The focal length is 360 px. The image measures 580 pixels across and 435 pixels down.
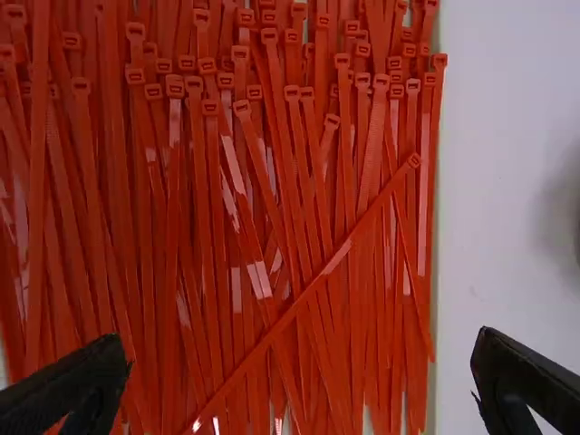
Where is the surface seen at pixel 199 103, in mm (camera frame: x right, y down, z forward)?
(-52, -62, 187)

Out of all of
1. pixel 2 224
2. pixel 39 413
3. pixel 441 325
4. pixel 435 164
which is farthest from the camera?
pixel 441 325

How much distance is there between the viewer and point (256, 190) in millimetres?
209

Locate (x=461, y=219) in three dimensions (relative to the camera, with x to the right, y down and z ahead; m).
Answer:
(0.120, -0.001, 0.258)

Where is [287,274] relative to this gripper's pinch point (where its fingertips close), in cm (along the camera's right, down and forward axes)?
(-0.7, -0.2, 12.4)

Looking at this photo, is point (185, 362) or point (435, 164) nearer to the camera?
point (185, 362)

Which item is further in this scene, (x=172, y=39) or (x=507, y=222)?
(x=507, y=222)

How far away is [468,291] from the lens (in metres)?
0.268

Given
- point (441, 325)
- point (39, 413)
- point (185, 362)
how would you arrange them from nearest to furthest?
point (39, 413) → point (185, 362) → point (441, 325)

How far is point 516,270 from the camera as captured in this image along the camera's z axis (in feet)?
0.912

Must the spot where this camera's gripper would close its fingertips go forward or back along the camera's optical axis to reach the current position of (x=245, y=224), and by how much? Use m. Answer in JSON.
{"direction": "forward", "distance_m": 0.111}

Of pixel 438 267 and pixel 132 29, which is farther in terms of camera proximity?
pixel 438 267

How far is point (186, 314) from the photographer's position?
8.08 inches

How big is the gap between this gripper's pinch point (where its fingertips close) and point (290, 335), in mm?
135

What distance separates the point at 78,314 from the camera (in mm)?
192

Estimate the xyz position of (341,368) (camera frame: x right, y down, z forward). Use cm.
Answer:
(2.9, 9.9, 23.6)

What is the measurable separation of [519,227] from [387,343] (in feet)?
0.456

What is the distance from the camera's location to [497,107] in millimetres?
256

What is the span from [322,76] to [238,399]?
0.203 metres

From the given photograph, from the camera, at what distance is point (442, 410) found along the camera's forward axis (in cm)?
27.6

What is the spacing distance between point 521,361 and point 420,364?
200 mm

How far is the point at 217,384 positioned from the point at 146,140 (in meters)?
0.148

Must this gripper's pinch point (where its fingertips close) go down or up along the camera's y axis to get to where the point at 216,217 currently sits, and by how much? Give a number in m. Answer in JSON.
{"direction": "up", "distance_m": 0.036}

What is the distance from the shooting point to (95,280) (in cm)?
19.0

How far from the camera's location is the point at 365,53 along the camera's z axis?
0.210 m

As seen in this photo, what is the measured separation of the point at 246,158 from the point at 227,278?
0.071 m

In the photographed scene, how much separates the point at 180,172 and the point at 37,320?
10.7 cm
